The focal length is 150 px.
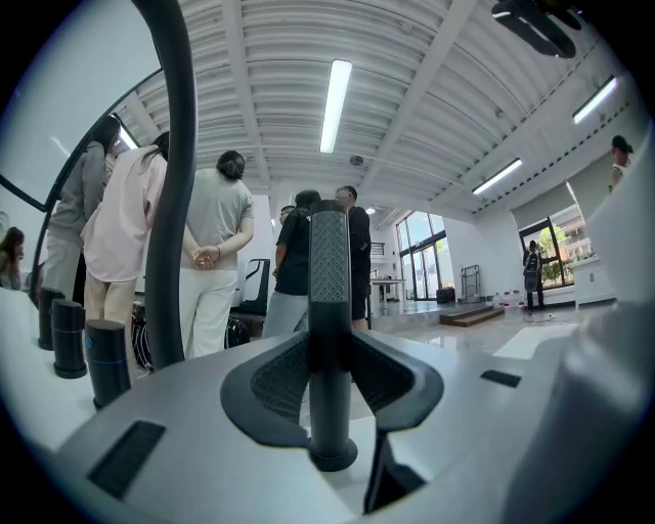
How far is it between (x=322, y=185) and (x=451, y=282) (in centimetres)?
500.9

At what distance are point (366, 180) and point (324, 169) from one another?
2.591 feet

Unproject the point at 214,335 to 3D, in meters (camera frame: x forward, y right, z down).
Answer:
(0.564, -0.519, 0.350)

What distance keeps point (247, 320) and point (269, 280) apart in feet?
2.481

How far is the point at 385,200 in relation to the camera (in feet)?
9.903

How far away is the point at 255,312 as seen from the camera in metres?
2.513

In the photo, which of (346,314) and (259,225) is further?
(259,225)

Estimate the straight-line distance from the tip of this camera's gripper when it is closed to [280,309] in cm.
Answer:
76.7

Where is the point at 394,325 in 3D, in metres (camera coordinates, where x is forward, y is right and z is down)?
(2.533, 1.195, 1.226)

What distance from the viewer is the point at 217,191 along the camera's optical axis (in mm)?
613

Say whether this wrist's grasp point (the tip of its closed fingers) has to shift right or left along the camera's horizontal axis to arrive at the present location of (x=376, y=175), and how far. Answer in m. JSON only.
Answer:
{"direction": "right", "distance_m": 0.828}

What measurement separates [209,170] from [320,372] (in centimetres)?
97.0

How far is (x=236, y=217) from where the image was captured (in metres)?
0.706

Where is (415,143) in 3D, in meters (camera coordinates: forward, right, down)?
(1.815, 1.297, -1.724)

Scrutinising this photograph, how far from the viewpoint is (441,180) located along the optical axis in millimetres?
2496

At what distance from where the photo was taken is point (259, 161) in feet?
6.849

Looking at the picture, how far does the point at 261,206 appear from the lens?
302.2 centimetres

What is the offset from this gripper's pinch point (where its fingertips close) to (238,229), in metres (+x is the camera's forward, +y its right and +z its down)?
(0.619, -0.473, -0.203)

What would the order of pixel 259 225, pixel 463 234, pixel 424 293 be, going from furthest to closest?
1. pixel 424 293
2. pixel 463 234
3. pixel 259 225

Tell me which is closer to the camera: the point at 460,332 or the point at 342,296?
the point at 342,296

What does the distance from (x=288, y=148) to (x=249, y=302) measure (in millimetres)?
2692

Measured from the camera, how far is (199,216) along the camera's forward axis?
0.564m

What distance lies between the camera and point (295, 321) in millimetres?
803

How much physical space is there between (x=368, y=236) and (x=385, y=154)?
1632mm

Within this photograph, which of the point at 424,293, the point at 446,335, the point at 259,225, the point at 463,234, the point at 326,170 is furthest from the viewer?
the point at 424,293

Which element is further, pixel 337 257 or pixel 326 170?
pixel 326 170

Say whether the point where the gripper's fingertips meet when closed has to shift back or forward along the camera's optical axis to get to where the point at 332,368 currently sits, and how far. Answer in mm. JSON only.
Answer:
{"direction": "back", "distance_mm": 20}
